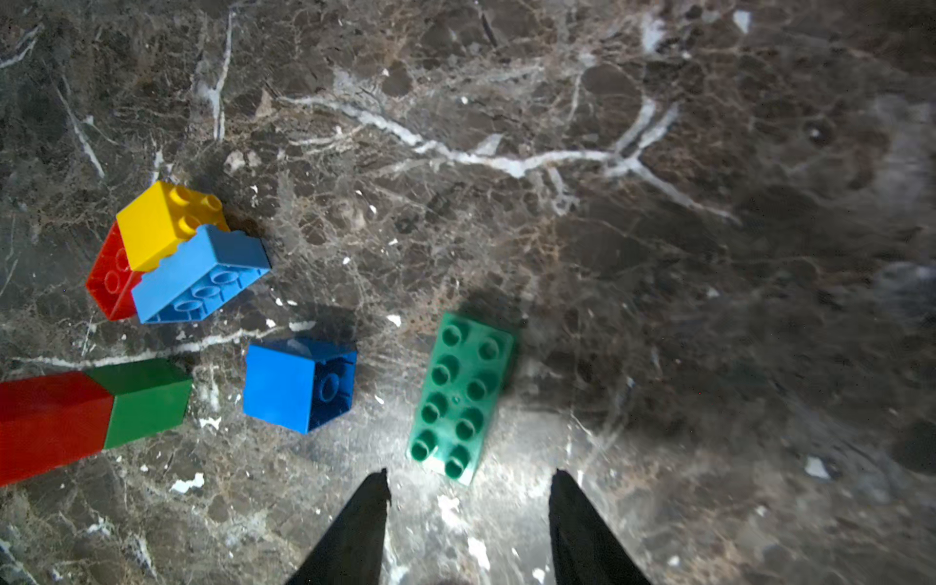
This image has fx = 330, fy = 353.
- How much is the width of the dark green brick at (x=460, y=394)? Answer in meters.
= 0.032
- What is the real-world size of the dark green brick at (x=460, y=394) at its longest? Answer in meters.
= 0.061
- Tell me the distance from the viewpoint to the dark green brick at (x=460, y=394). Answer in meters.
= 0.138
